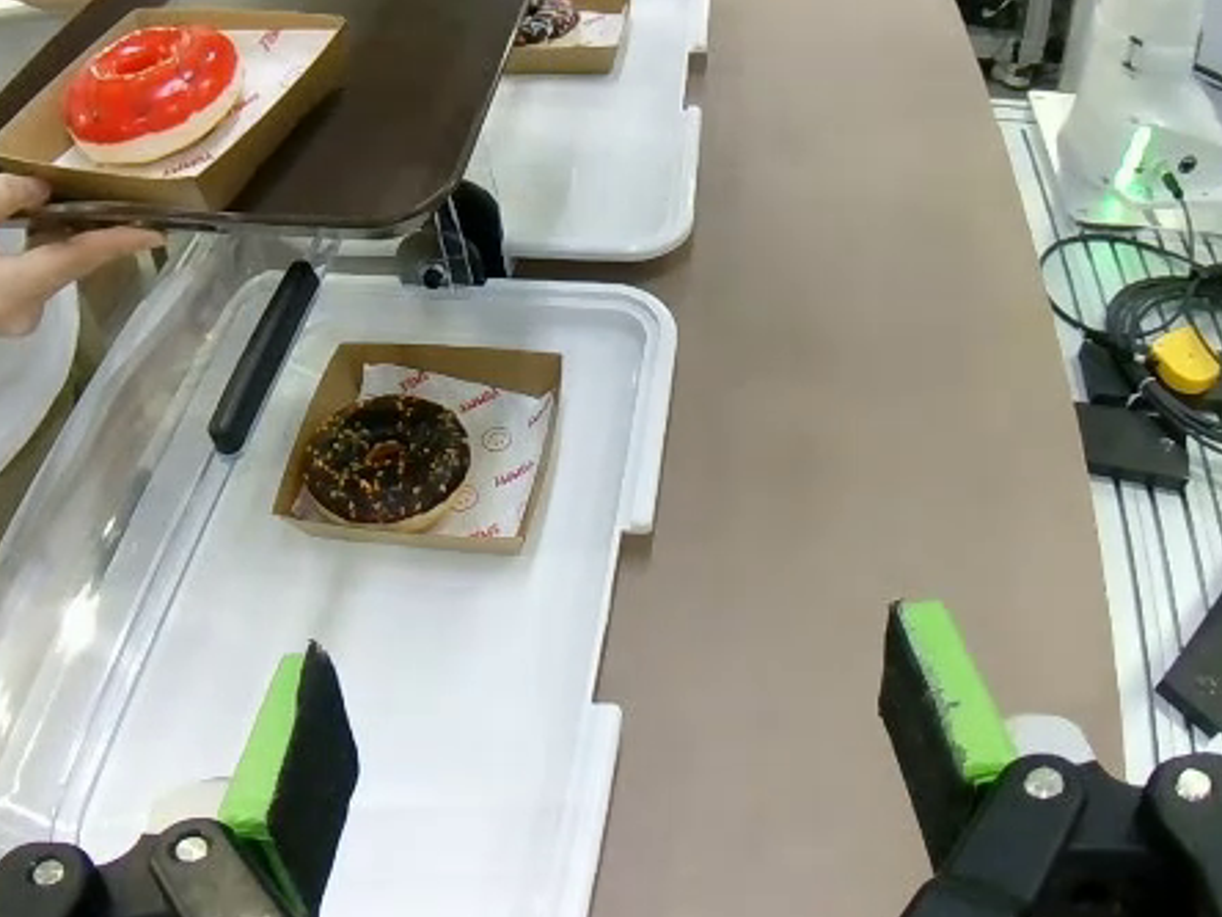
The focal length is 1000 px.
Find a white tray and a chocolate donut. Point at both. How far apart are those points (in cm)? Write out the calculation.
White tray: at (590, 158), depth ≈ 75.2 cm
Chocolate donut: at (389, 461), depth ≈ 54.7 cm
Offset in the image plane ≈ 24.4 cm
Depth offset = 75.2 − 54.7 = 20.5 cm
Total distance = √(offset in the image plane² + depth offset²) = √(24.4² + 20.5²) = 31.9 cm
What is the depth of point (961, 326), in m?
0.61
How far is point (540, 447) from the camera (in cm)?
55.8
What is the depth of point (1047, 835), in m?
0.09
